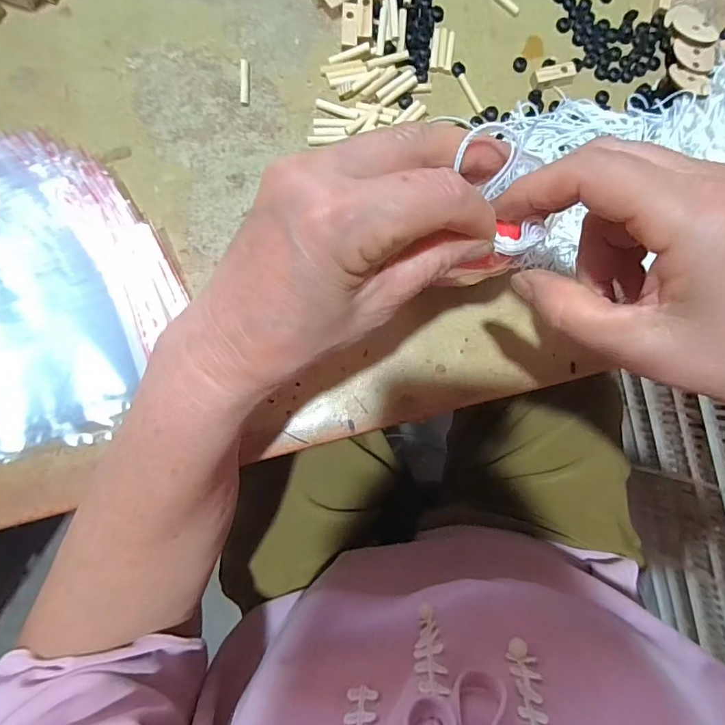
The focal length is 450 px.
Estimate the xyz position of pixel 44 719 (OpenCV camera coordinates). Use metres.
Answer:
(-0.147, 0.166, 0.222)

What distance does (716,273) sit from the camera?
5.33 inches

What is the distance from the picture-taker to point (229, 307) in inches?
6.67

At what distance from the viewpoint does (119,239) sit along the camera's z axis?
0.281 metres

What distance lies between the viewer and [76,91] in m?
0.298

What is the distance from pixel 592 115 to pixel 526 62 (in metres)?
0.068

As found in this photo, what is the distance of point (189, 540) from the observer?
0.240 metres

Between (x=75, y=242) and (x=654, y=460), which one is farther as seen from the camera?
(x=654, y=460)

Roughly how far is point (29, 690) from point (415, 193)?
0.970 ft

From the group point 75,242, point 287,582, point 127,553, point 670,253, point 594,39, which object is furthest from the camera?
point 287,582

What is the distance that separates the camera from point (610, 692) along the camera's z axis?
0.220 m

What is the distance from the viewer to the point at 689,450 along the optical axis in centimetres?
56.7

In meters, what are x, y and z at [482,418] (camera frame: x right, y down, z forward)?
(0.130, 0.060, 0.476)

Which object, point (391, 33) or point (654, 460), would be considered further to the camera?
point (654, 460)

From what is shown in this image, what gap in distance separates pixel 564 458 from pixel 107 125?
1.472 feet

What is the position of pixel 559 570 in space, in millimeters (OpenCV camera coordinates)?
(158, 166, 352)

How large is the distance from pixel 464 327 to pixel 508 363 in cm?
3.8

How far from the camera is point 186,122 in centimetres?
30.2

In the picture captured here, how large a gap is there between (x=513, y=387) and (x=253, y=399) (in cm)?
18.3

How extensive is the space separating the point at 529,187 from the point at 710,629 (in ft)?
2.388

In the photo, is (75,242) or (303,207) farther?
(75,242)

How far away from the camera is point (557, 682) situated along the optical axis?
0.228 metres

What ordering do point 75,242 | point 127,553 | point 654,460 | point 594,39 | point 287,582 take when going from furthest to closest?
point 654,460 > point 287,582 > point 594,39 > point 75,242 > point 127,553
